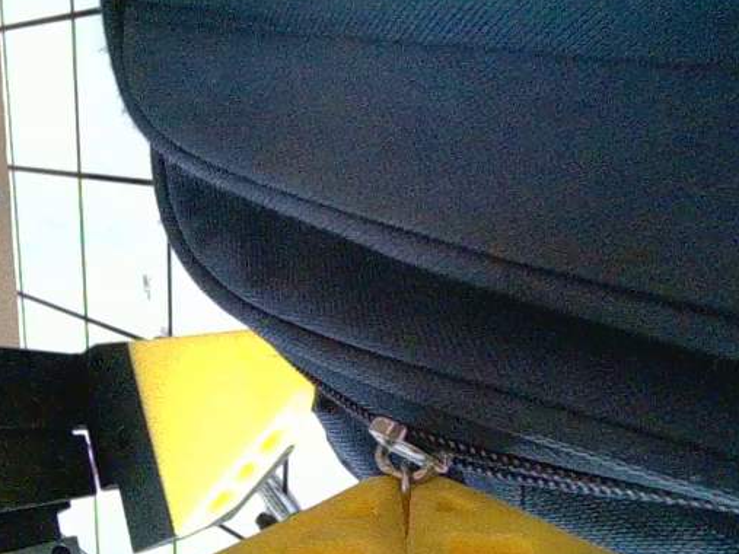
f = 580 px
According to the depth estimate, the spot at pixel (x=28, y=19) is sixteen inches from the camera.
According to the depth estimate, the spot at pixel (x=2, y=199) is nineteen inches from the camera.
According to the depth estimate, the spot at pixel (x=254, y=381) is six inches from the camera.
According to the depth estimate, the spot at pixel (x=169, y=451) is six inches from the camera.
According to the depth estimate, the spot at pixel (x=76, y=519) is eighteen inches from the camera.
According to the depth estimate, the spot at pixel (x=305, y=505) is twelve inches from the camera.
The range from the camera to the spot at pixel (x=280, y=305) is four inches.
